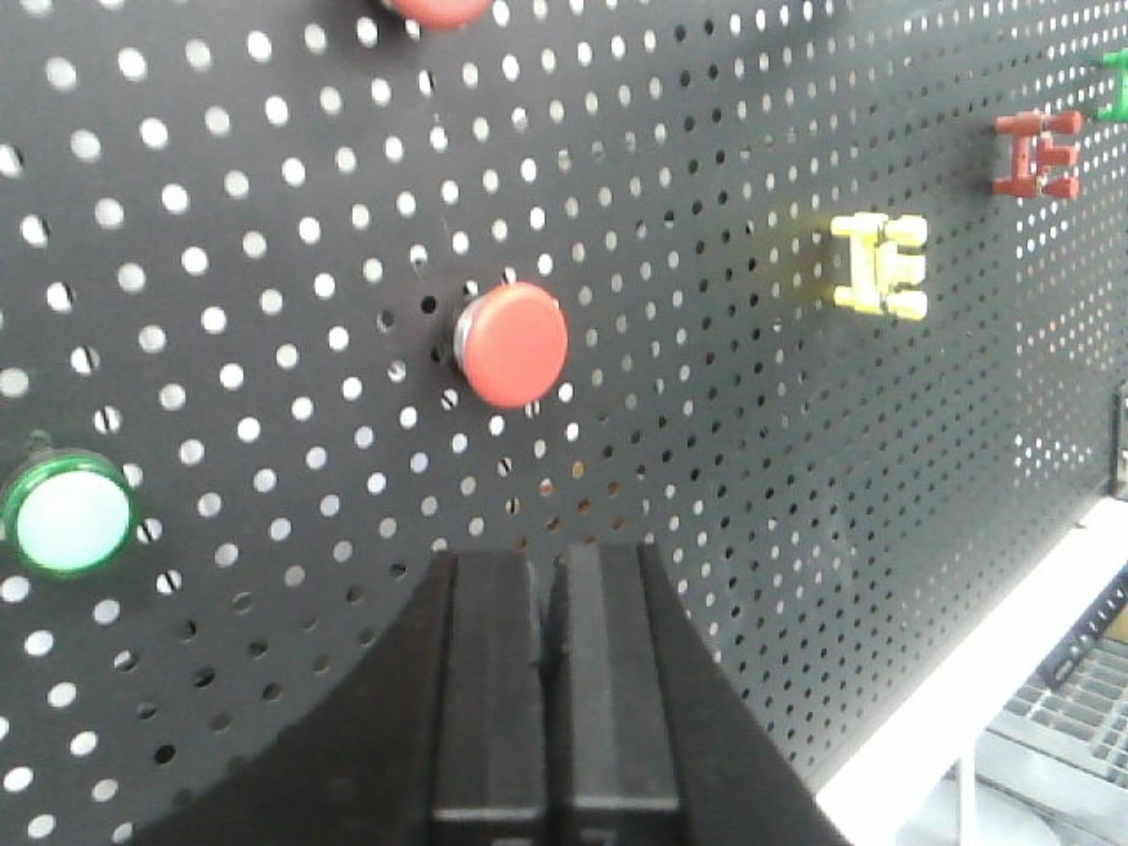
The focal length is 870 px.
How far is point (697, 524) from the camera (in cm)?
37.5
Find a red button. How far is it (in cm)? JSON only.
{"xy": [512, 335], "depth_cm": 26.6}
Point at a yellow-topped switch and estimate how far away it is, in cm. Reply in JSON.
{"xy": [887, 274], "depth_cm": 37.4}
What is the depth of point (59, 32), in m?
0.20
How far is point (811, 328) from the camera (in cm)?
40.6
